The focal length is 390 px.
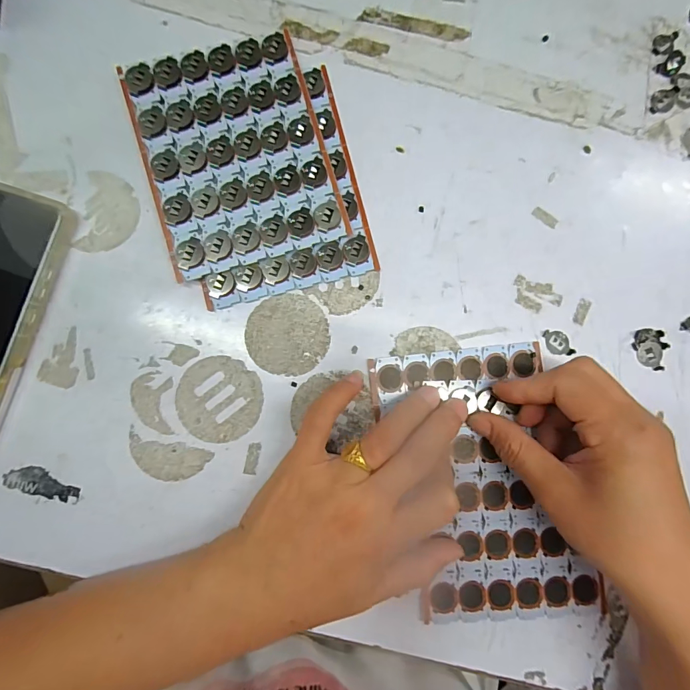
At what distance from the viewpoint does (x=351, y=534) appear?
0.207 meters

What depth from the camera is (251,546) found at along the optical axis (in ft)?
0.684

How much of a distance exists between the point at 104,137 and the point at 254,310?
15.6 cm

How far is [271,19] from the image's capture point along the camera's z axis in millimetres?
282

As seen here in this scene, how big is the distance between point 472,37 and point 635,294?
0.721 ft

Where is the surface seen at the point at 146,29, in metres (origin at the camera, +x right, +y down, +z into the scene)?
(-0.139, -0.221, 0.276)

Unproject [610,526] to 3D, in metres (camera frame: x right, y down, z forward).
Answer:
(0.129, 0.088, 0.192)

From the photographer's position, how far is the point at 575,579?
0.251 m

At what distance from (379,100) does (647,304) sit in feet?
0.780

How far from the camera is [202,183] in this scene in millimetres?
258

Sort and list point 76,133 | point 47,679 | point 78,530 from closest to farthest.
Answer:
point 47,679
point 78,530
point 76,133

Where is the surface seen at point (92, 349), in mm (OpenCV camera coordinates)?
(-163, 3, 254)

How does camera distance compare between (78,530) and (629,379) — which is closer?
(78,530)

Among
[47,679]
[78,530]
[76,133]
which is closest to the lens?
[47,679]

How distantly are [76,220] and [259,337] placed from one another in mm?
142

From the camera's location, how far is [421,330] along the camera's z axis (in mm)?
267

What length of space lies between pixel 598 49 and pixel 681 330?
0.709 feet

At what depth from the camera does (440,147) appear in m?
0.279

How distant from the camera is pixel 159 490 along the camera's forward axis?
246mm

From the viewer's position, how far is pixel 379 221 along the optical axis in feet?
0.887

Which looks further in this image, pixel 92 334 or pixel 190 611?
pixel 92 334

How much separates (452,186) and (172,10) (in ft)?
0.767

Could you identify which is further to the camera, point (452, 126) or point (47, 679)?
point (452, 126)
